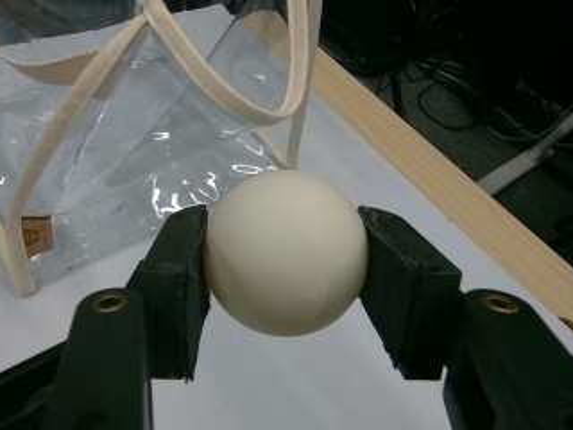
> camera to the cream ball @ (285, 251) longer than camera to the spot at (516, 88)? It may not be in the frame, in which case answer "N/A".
no
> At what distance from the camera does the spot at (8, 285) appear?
roughly 25.2cm
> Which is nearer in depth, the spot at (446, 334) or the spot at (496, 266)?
the spot at (446, 334)
